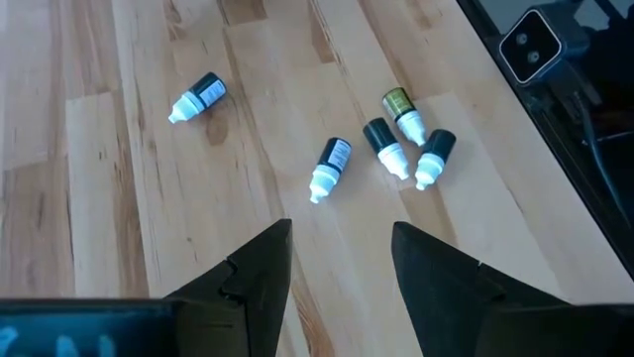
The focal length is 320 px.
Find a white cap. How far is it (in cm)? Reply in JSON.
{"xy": [430, 163], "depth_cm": 23.1}
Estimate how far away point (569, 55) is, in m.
0.231
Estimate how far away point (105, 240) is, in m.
0.215
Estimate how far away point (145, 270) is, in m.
0.210
